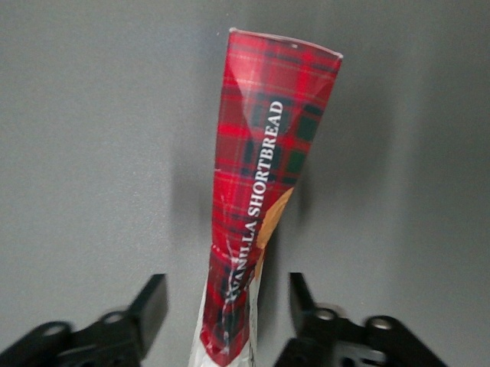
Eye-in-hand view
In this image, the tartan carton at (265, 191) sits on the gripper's right.
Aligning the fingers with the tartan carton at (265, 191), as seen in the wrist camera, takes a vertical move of 5.5cm up.
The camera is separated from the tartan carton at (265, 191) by 13.0cm.
